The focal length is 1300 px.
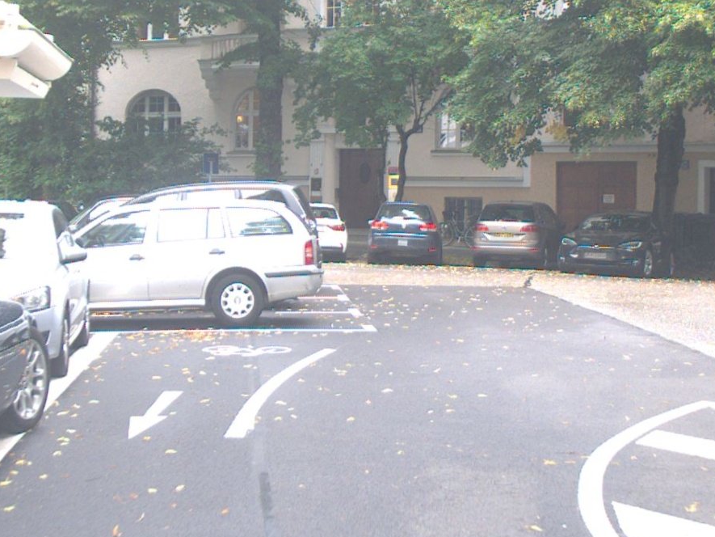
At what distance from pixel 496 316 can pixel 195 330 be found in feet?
13.5

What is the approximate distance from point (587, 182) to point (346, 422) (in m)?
32.1

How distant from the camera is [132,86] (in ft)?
152

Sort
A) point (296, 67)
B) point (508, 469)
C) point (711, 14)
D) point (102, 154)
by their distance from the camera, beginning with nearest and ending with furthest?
point (508, 469) < point (711, 14) < point (296, 67) < point (102, 154)

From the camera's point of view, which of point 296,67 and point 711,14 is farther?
point 296,67

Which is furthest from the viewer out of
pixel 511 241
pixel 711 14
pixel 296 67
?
pixel 296 67

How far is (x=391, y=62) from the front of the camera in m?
32.2

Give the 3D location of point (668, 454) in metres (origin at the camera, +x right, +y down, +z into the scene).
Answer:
(1.89, 1.07, 8.08)

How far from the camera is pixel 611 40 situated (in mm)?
26543

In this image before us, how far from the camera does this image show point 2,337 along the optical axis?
23.4 feet

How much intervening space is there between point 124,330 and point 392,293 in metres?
6.52

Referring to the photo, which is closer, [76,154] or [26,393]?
[26,393]

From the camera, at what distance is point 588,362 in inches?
492

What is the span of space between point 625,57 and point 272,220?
14.0m

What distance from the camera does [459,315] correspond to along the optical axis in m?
16.9

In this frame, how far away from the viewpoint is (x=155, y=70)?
4580 centimetres

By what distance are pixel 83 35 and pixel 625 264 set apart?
1593 cm

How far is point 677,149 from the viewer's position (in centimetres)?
3263

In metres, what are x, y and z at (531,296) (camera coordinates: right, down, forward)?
(2.67, 0.40, 20.30)

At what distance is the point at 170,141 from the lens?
37.7m

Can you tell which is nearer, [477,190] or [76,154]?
[76,154]

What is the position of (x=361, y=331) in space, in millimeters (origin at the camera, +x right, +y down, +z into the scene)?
(45, 675, 14838)

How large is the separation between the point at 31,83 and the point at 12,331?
49.3ft
